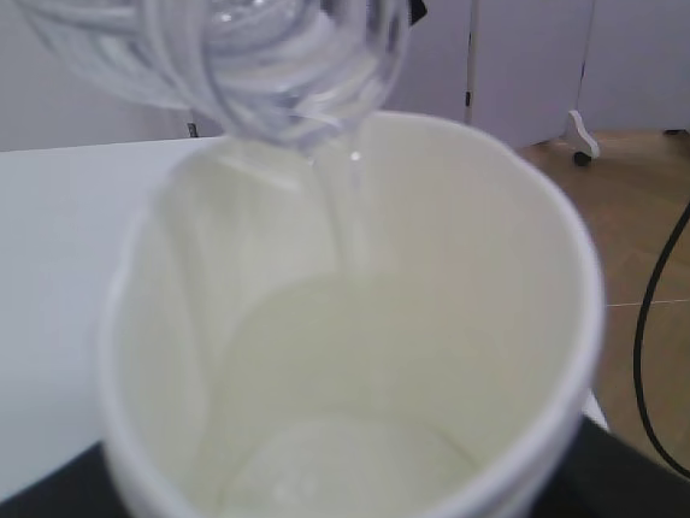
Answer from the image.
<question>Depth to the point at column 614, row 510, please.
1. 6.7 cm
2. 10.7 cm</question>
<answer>1. 6.7 cm</answer>
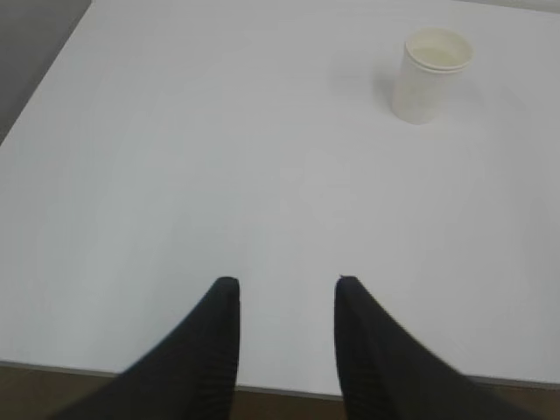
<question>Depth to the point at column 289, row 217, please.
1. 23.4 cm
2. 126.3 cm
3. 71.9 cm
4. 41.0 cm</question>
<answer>4. 41.0 cm</answer>
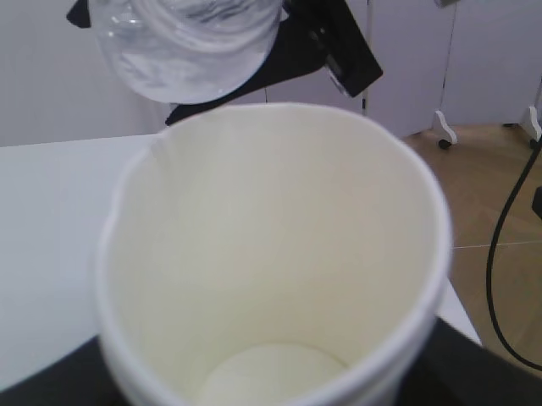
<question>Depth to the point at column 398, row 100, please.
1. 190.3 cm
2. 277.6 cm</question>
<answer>1. 190.3 cm</answer>
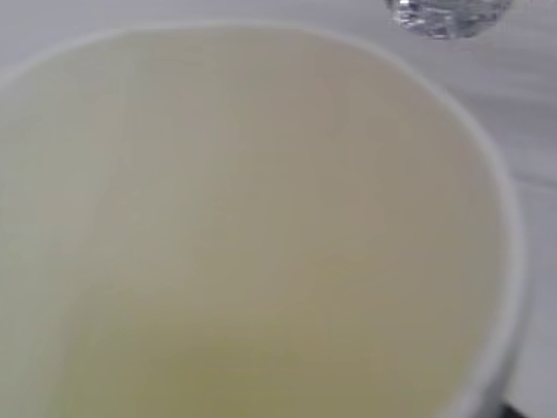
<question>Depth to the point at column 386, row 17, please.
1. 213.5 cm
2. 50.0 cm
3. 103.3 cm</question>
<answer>2. 50.0 cm</answer>
